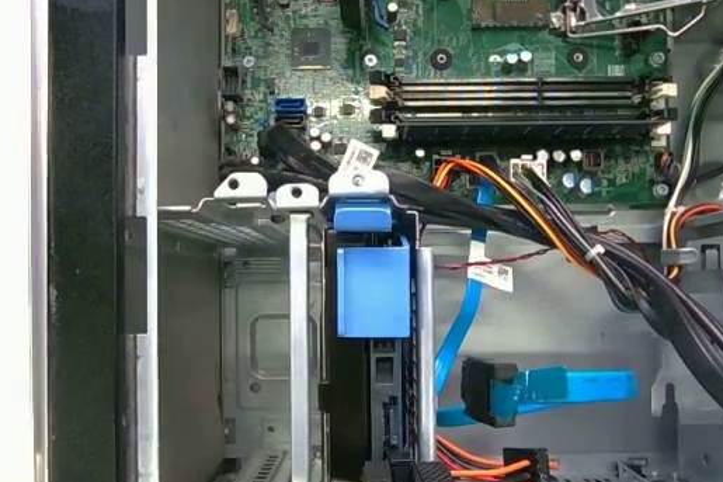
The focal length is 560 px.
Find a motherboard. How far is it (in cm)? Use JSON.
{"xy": [416, 42], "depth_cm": 30.6}
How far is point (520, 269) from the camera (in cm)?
32.1
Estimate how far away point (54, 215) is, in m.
0.145
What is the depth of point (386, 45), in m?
0.306
